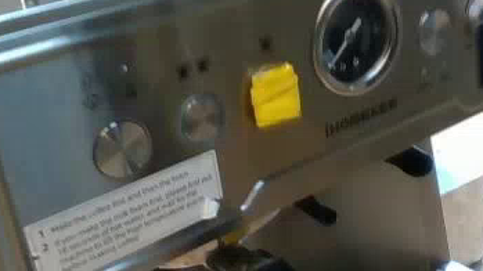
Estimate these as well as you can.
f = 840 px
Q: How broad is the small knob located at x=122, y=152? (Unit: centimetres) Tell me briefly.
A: Around 1.9 cm across.
